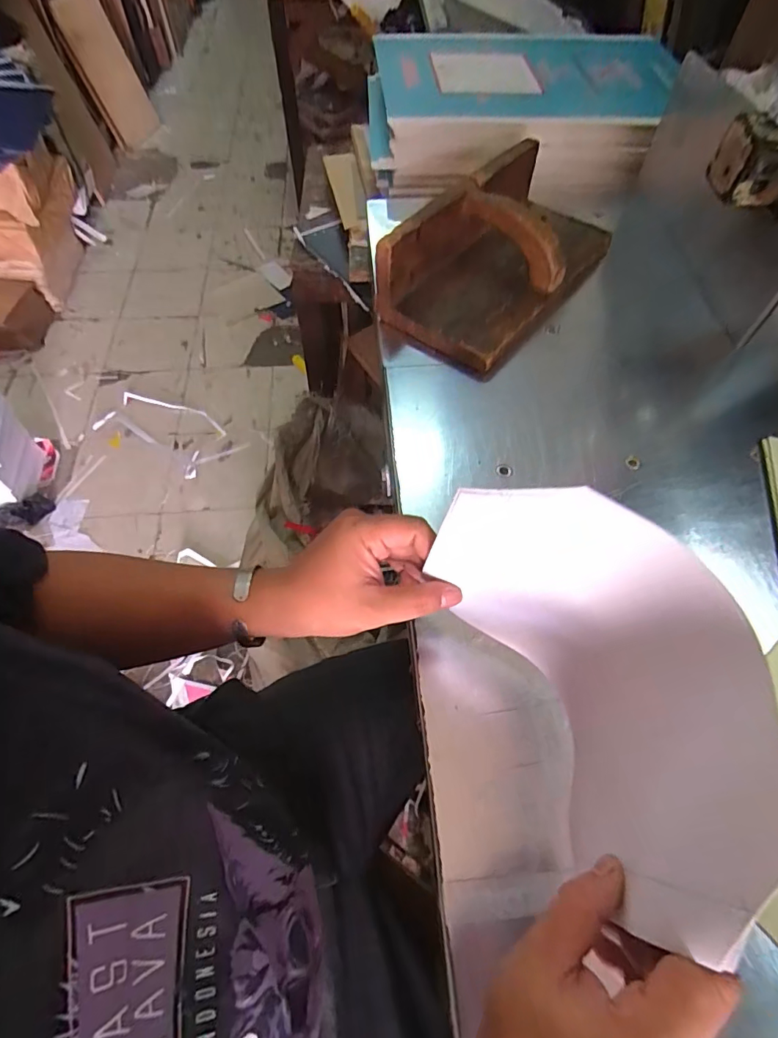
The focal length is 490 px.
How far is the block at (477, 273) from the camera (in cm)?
60.5
